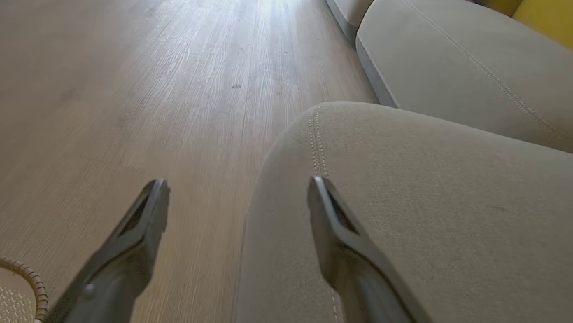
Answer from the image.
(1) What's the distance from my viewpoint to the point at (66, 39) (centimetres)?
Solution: 100.1
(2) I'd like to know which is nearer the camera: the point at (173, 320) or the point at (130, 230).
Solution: point at (130, 230)
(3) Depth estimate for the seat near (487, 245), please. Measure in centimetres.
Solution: 28.9
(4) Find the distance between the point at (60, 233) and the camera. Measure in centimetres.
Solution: 54.7
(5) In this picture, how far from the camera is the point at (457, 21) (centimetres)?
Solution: 102.9
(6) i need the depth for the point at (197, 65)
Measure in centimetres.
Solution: 111.9
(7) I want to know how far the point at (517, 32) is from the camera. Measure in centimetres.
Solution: 104.0
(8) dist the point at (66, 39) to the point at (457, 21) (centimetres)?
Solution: 118.8
